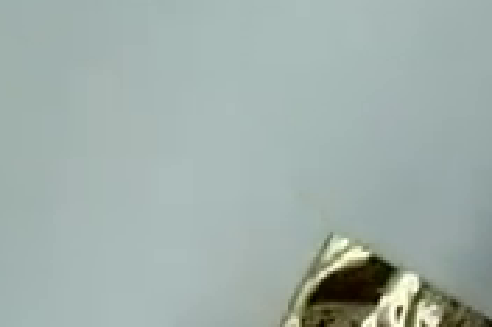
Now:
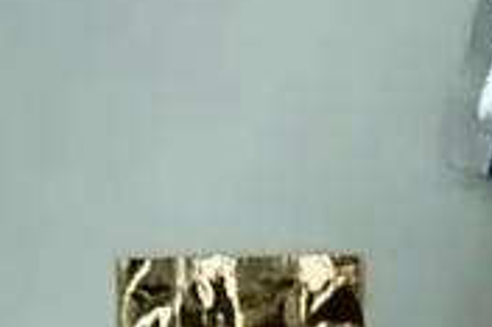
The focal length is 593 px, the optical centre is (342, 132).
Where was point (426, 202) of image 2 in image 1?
out of view
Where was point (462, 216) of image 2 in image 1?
out of view
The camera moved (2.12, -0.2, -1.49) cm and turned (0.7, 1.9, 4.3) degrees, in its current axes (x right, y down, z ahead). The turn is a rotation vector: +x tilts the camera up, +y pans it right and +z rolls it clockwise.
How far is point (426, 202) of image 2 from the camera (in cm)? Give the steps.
Same point in image 1: out of view, so can't triangulate
Estimated depth ≈ 14.7 cm
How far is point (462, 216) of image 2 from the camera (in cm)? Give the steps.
Same point in image 1: out of view, so can't triangulate
Estimated depth ≈ 14.6 cm
